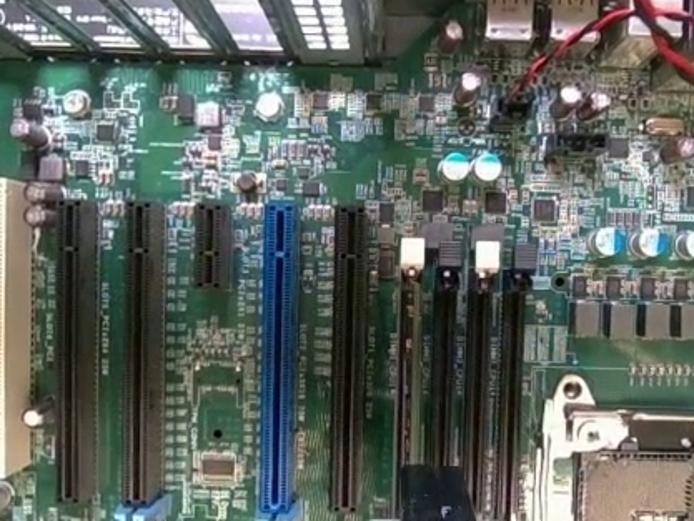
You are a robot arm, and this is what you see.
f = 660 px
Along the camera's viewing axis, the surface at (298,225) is 199 mm out.
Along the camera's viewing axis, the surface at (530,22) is 182 mm out.
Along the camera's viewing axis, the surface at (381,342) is 198 mm out.
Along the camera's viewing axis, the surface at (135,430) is 194 mm out.
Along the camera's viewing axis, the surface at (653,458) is 189 mm out.
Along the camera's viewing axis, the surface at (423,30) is 202 mm out.
